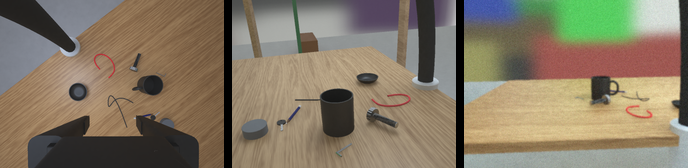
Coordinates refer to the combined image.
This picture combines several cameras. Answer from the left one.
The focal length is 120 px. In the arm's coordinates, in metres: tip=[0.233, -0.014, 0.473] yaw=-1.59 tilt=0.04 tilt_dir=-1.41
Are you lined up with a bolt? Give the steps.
Bolt: at (135, 64)
Spot straight below the gripper: (109, 93)
Offset right in the picture ≈ 0.115 m
Offset up in the picture ≈ 0.133 m
Picture right, in the arm's axes = (cos(yaw), sin(yaw)) = (cos(-1.59), sin(-1.59)) = (-0.019, -1.000)
Picture up, in the arm's axes = (-sin(yaw), cos(yaw)) = (1.000, -0.019)
Move = offset right * picture right + offset up * picture up = 0.115 * (-0.019, -1.000) + 0.133 * (1.000, -0.019) = (0.131, -0.118) m
Goal = tip + move = (0.233, -0.014) + (0.131, -0.118) = (0.364, -0.132) m
Length of the move = sqrt(0.131^2 + (-0.118)^2) = 0.176 m
Lined up (within 0.02 m)? 0.176 >= 0.02, so no
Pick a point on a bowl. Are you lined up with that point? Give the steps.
Bowl: at (77, 91)
Spot straight below the gripper: (109, 93)
Offset right in the picture ≈ -0.148 m
Offset up in the picture ≈ 0.011 m
Picture right, in the arm's axes = (cos(yaw), sin(yaw)) = (cos(-1.59), sin(-1.59)) = (-0.019, -1.000)
Picture up, in the arm's axes = (-sin(yaw), cos(yaw)) = (1.000, -0.019)
Move = offset right * picture right + offset up * picture up = -0.148 * (-0.019, -1.000) + 0.011 * (1.000, -0.019) = (0.014, 0.148) m
Goal = tip + move = (0.233, -0.014) + (0.014, 0.148) = (0.247, 0.134) m
Length of the move = sqrt(0.014^2 + 0.148^2) = 0.149 m
Lined up (within 0.02 m)? 0.149 >= 0.02, so no
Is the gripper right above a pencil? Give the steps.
Pencil: at (145, 115)
Spot straight below the gripper: (109, 93)
Offset right in the picture ≈ 0.165 m
Offset up in the picture ≈ -0.104 m
Picture right, in the arm's axes = (cos(yaw), sin(yaw)) = (cos(-1.59), sin(-1.59)) = (-0.019, -1.000)
Picture up, in the arm's axes = (-sin(yaw), cos(yaw)) = (1.000, -0.019)
Move = offset right * picture right + offset up * picture up = 0.165 * (-0.019, -1.000) + (-0.104) * (1.000, -0.019) = (-0.107, -0.163) m
Goal = tip + move = (0.233, -0.014) + (-0.107, -0.163) = (0.126, -0.177) m
Length of the move = sqrt((-0.107)^2 + (-0.163)^2) = 0.195 m
Lined up (within 0.02 m)? 0.195 >= 0.02, so no
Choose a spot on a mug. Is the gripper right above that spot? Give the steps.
Mug: at (149, 85)
Spot straight below the gripper: (109, 93)
Offset right in the picture ≈ 0.190 m
Offset up in the picture ≈ 0.040 m
Picture right, in the arm's axes = (cos(yaw), sin(yaw)) = (cos(-1.59), sin(-1.59)) = (-0.019, -1.000)
Picture up, in the arm's axes = (-sin(yaw), cos(yaw)) = (1.000, -0.019)
Move = offset right * picture right + offset up * picture up = 0.190 * (-0.019, -1.000) + 0.040 * (1.000, -0.019) = (0.036, -0.191) m
Goal = tip + move = (0.233, -0.014) + (0.036, -0.191) = (0.269, -0.205) m
Length of the move = sqrt(0.036^2 + (-0.191)^2) = 0.194 m
Lined up (within 0.02 m)? 0.194 >= 0.02, so no
